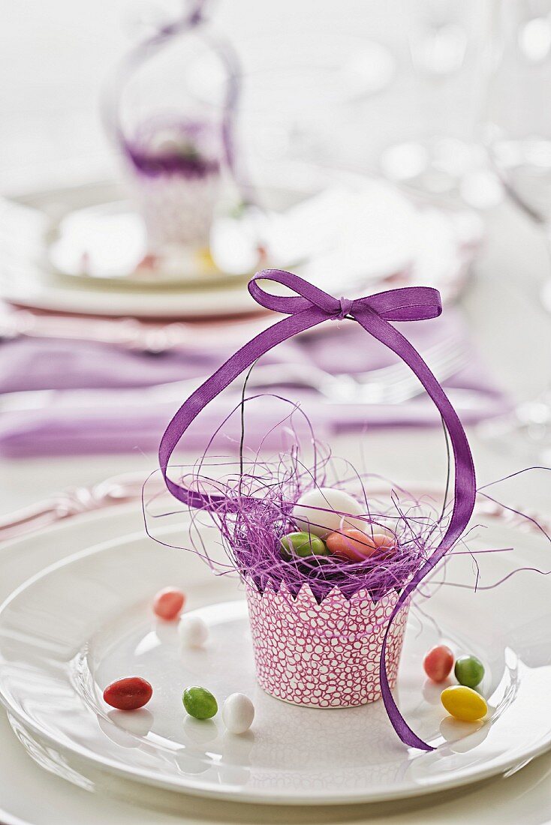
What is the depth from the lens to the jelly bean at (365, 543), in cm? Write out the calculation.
Edges: (326, 539), (395, 551)
Actual size across the line of sight ~ 2.5 cm
Size in the image = sqrt((395 - 326)**2 + (551 - 539)**2) = 70 px
Focal length ~ 1930 px
Depth = focal length * actual size / size in the image = 1930 * 2.5 / 70 = 68.9 cm
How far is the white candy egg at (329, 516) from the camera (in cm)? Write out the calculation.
Edges: (291, 514), (363, 513)
Actual size across the line of sight ~ 2.6 cm
Size in the image = sqrt((363 - 291)**2 + (514 - 513)**2) = 72 px
Depth = focal length * actual size / size in the image = 1930 * 2.6 / 72 = 69.7 cm
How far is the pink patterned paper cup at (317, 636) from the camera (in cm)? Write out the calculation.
Edges: (249, 625), (406, 625)
Actual size across the line of sight ~ 5.6 cm
Size in the image = 406 - 249 = 157 px
Depth = focal length * actual size / size in the image = 1930 * 5.6 / 157 = 68.8 cm
